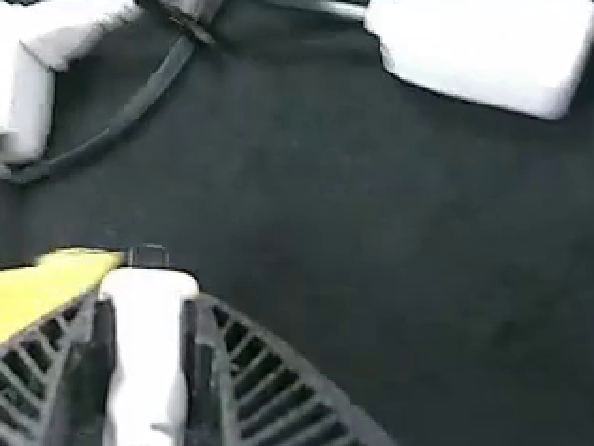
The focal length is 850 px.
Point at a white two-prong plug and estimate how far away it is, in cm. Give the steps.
Location: (141, 382)
Edge pixels: (108, 418), (185, 418)
Size in pixels = 185 - 108 = 77 px
Actual size ≈ 1.1 cm
Distance from the camera = focal length * actual size / size in pixels = 850 * 1.1 / 77 = 12.1 cm
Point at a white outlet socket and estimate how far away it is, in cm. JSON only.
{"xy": [485, 40], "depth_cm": 22.6}
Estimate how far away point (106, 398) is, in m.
0.12
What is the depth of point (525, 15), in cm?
22.3
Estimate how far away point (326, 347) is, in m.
0.23
